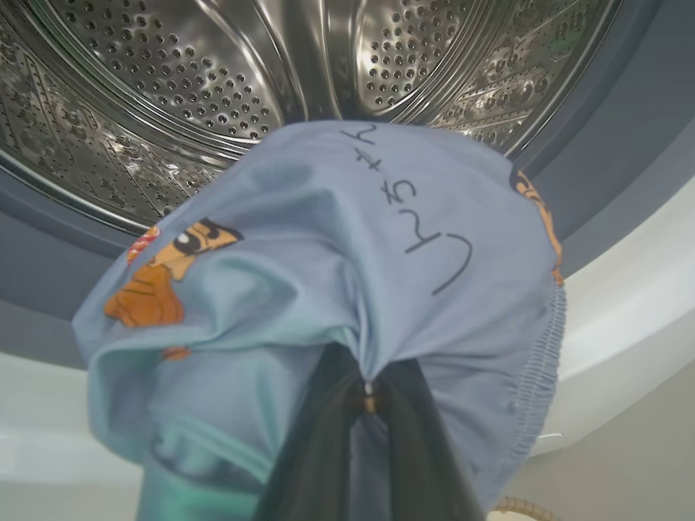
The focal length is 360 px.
[request] In this photo, does pixel x=5, y=459 lie less than 30 centimeters from the point the shot was taken from? (yes/no)
[reply] Yes
[request] Are the camera and pixel x=645, y=493 separated by more than 20 centimeters? (yes/no)
[reply] Yes
[request] Is pixel x=691, y=282 less than 8 centimeters from the camera? (yes/no)
[reply] No
[request] Work out how far pixel x=649, y=481 is from the camera's viewpoint. Use centimeters.
[reply] 38.8 centimeters
[request] Please compare pixel x=615, y=344 and pixel x=626, y=257 and say which is nearer to the camera.
[reply] Pixel x=626, y=257
[request] i need the depth for pixel x=669, y=299
Use centimeters.
[reply] 16.8 centimeters
[request] Work out how far pixel x=615, y=344 is from pixel x=691, y=282. Use centimeters.
[reply] 5.1 centimeters
